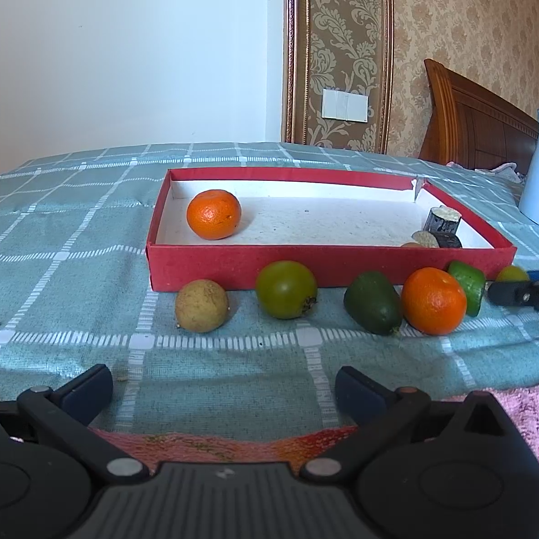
Would a gripper starting at the left edge of the image have less or more risk of hitting the orange @ (434, 300) than one at the right edge? -> Less
If a laser dot intended for the orange @ (434, 300) fell on the small brown round fruit @ (202, 302), would the dot be off to the left or right of where it should be? -> Left
